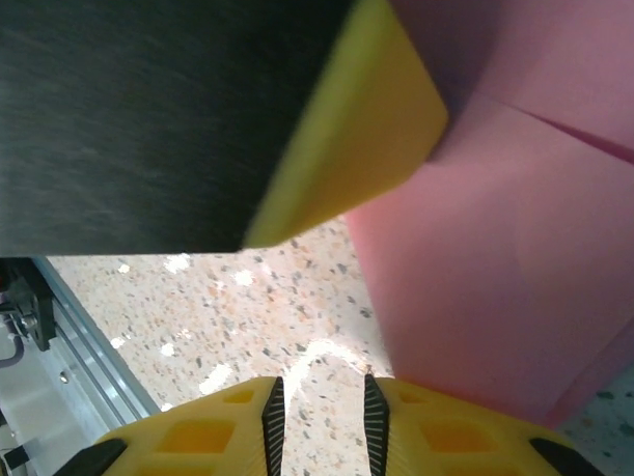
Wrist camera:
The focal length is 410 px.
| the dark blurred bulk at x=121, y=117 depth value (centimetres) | 4.3 |
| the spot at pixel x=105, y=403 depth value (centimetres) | 27.5 |
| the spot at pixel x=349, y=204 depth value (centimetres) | 6.5 |
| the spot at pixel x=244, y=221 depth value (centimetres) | 5.3 |
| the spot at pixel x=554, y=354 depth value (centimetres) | 7.4 |
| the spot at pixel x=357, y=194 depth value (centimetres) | 6.5 |
